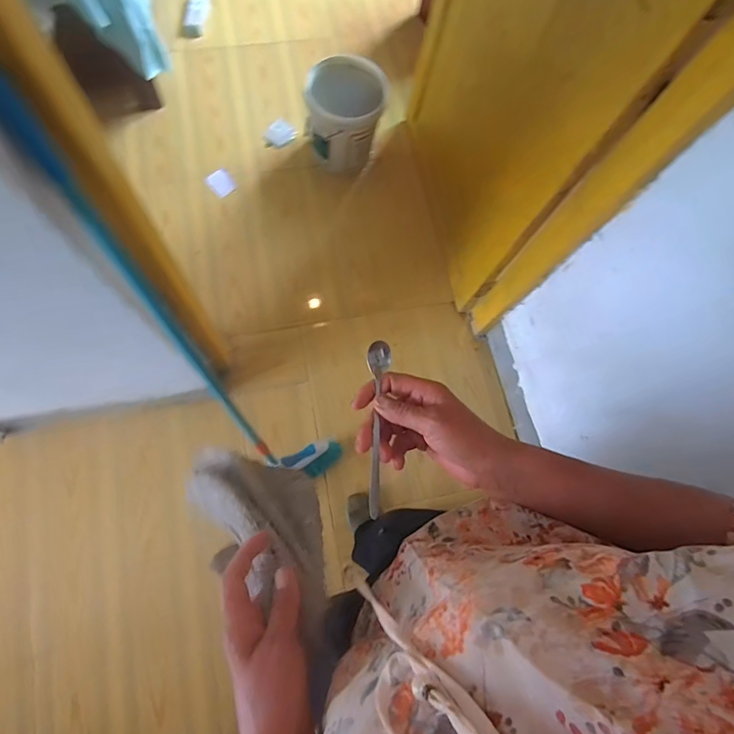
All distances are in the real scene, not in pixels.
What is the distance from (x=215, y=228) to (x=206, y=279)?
0.192 meters

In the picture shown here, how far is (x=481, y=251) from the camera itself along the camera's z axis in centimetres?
127.8

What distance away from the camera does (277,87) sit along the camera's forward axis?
1711mm

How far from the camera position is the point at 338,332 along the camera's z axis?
139.7 centimetres

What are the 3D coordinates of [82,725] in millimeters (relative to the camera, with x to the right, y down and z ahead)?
(-757, 948, 1134)

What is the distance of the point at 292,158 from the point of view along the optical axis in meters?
1.542

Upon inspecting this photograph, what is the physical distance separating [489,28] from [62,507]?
5.614 ft

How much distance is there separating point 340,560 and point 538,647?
1.139 meters

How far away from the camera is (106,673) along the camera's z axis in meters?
1.167

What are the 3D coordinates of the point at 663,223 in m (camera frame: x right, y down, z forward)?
(0.505, -0.247, 0.786)

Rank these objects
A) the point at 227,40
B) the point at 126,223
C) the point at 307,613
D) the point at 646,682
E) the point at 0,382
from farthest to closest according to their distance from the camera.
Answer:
the point at 227,40
the point at 0,382
the point at 126,223
the point at 307,613
the point at 646,682

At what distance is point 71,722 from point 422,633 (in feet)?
4.704

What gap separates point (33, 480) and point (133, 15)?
1403mm

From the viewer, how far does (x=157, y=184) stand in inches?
58.91

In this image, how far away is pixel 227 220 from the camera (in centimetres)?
150.3

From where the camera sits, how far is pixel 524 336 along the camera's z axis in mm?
1264

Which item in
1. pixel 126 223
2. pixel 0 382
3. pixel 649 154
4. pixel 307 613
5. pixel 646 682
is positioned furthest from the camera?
pixel 0 382

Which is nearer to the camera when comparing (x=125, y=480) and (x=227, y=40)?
(x=125, y=480)

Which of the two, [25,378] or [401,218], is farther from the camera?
[401,218]

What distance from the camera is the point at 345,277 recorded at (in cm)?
152.2

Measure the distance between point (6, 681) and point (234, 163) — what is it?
5.607 feet

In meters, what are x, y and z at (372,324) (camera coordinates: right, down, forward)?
(0.014, -0.136, 1.424)

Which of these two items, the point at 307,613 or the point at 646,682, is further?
the point at 307,613
